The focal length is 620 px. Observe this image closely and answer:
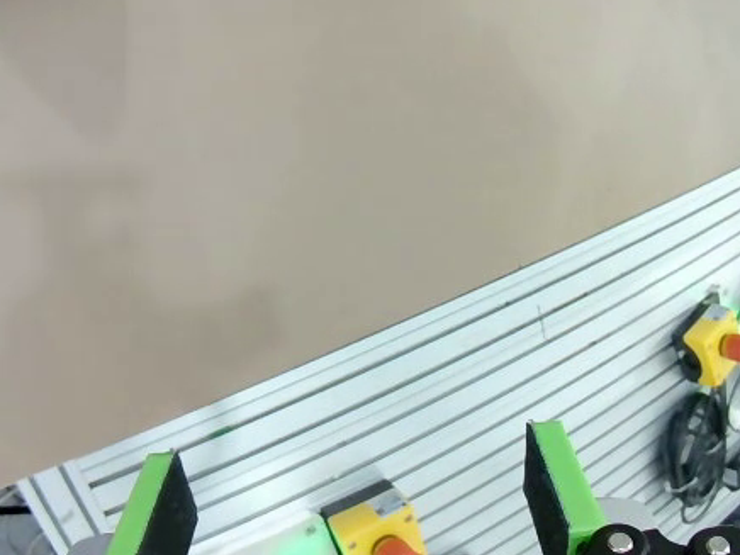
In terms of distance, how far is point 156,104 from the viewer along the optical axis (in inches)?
13.10

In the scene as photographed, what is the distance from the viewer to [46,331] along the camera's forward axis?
32.3cm

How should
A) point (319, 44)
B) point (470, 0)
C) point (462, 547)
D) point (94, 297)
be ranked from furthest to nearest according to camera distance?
point (462, 547) → point (470, 0) → point (319, 44) → point (94, 297)

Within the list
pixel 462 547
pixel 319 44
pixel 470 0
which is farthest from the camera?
pixel 462 547

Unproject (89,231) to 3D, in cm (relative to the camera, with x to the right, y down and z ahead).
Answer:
(-16.1, -2.6, 32.7)

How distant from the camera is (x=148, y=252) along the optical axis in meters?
0.342

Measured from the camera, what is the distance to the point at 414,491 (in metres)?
0.604

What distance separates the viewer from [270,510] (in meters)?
0.543

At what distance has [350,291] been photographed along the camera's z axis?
1.300 ft

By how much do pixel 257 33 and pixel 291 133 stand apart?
6.6 cm

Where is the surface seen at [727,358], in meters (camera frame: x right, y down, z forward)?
(0.452, 0.102, 0.683)

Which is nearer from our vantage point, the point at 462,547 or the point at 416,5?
the point at 416,5

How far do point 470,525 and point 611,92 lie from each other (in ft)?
1.537

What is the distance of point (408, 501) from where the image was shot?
0.551 metres

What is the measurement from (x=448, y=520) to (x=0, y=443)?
46.6 centimetres

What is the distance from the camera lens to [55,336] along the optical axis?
1.068 feet

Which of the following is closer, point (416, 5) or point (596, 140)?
point (416, 5)

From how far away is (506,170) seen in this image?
17.03 inches

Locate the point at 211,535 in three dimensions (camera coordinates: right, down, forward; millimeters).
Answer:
(-146, 239, 523)

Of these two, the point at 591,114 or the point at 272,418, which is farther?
the point at 272,418

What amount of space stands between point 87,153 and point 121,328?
10.4 centimetres

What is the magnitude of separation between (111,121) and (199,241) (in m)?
0.089

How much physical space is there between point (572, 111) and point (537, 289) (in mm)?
228
